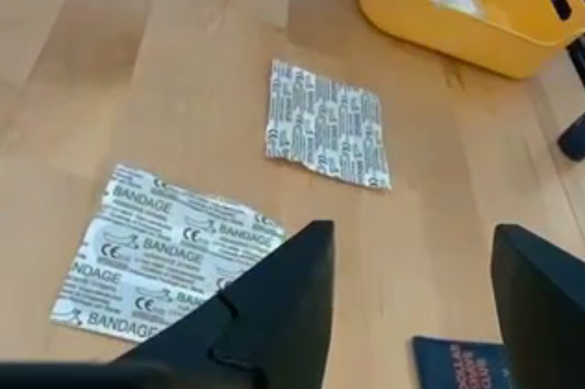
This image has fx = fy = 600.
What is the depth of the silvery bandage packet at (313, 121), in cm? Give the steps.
Physical size ≈ 7.9 cm
Edges: (272, 108), (384, 145)
Size in the image = √((384 - 272)² + (145 - 108)²) = 118 px
Depth = focal length × physical size / size in the image = 600 × 7.9 / 118 = 40.2 cm
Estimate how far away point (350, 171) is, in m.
0.373
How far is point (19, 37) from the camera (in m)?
0.322
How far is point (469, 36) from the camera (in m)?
0.497
